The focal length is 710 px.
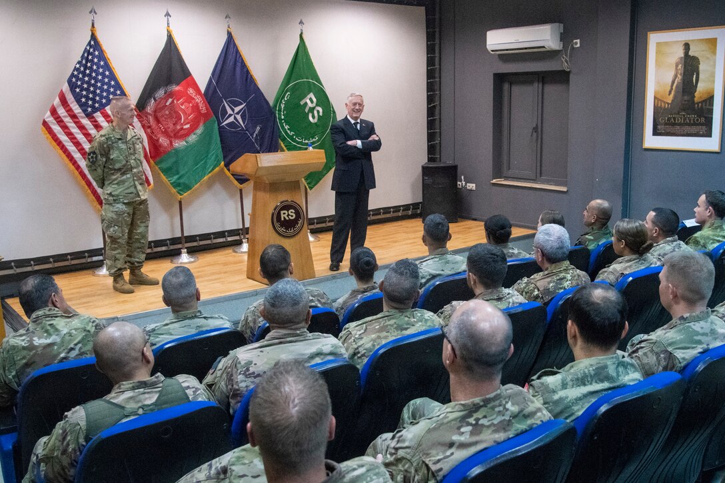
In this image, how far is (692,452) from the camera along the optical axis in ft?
7.92

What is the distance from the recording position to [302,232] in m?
5.98

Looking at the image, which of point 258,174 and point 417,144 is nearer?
point 258,174

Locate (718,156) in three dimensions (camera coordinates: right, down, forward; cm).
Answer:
(338, -80, 675)

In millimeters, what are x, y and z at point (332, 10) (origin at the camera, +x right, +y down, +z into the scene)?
(-339, -2634, 8141)

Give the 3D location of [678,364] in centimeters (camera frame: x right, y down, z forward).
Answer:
(111, 43, 250)

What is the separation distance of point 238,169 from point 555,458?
4.61 m

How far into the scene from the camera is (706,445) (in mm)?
2494

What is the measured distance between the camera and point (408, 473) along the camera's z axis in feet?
5.77

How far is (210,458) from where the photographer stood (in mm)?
2152

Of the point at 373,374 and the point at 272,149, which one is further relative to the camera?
the point at 272,149

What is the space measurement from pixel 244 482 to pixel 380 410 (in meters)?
1.04

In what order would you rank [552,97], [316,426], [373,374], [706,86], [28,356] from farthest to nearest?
[552,97]
[706,86]
[28,356]
[373,374]
[316,426]

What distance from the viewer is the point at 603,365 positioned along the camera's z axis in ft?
7.13

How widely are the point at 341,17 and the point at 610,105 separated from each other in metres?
3.15

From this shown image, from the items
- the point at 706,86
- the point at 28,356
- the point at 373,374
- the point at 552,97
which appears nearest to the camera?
the point at 373,374

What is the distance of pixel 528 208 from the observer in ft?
28.0

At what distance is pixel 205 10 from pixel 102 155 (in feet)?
7.40

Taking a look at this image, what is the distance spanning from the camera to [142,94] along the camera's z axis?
22.3 feet

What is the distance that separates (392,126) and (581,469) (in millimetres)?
7193

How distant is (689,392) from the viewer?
2.20 m

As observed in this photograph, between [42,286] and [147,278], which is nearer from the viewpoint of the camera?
[42,286]

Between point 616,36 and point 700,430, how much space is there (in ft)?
19.0
